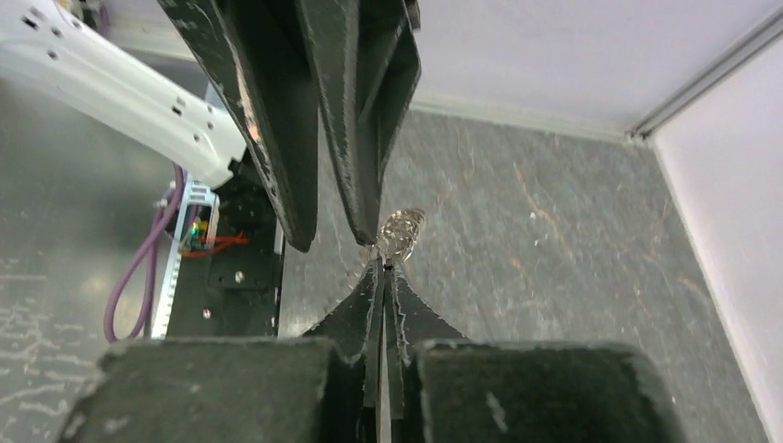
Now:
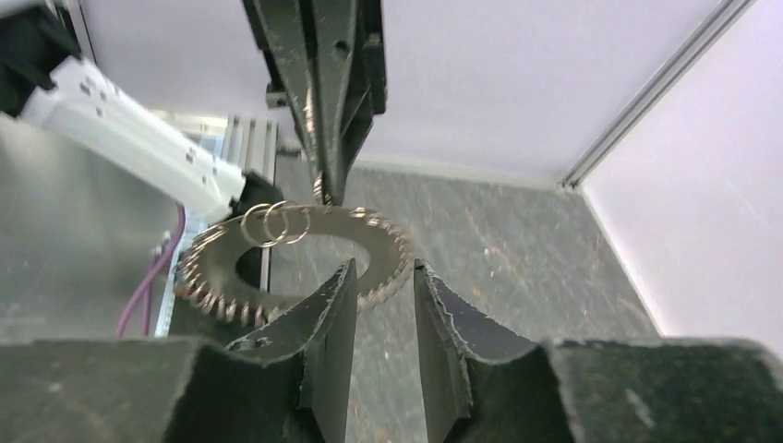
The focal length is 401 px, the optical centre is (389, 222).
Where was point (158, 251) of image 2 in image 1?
[163, 204]
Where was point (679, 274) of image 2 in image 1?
[761, 258]
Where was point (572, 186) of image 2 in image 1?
[643, 137]
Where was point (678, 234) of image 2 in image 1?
[772, 211]
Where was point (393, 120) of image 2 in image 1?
[438, 50]
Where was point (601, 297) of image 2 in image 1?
[659, 275]
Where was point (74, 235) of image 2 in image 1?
[73, 182]
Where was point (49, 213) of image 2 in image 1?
[46, 154]
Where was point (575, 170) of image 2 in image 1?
[650, 118]
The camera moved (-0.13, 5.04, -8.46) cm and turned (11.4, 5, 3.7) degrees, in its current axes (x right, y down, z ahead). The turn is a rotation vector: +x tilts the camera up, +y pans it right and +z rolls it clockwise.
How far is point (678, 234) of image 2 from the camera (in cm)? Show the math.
Match in image 1: (772, 211)
Lens distortion: small
Corrected for the turn = (772, 211) rotated by (-11.4, -5, -3.7) degrees = (714, 267)
Disparity in x = 714 - 678 = 36 px
Pixels from centre = 714 - 389 = 325 px
Depth = (focal length * move right - pixels from centre * move ahead) / disparity = (401 * (-0.13) - 325 * (-8.46)) / 36 = (-52.13 - (-2749.5)) / 36 = 2697.37 / 36 = 74.9 cm
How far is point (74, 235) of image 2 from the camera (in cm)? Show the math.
Match in image 1: (73, 182)
Lens distortion: small
Corrected for the turn = (73, 182) rotated by (-11.4, -5, -3.7) degrees = (11, 286)
Disparity in x = 11 - 74 = -63 px
Pixels from centre = 11 - 389 = -378 px
Depth = (focal length * move right - pixels from centre * move ahead) / disparity = (401 * (-0.13) - (-378) * (-8.46)) / (-63) = (-52.13 - 3197.88) / (-63) = -3250.01 / (-63) = 51.6 cm
